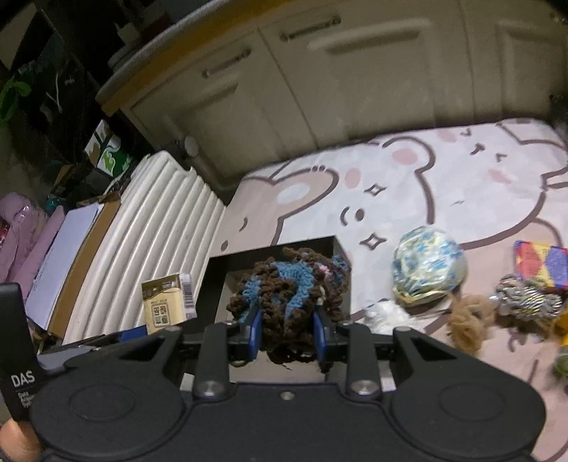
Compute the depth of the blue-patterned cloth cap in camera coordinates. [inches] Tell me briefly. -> 10.4 inches from the camera.
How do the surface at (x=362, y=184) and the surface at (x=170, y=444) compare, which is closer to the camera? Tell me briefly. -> The nearer one is the surface at (x=170, y=444).
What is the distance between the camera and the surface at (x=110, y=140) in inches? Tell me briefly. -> That's 19.9 inches.
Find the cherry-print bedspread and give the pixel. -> I can't answer that: there isn't a cherry-print bedspread in the photo.
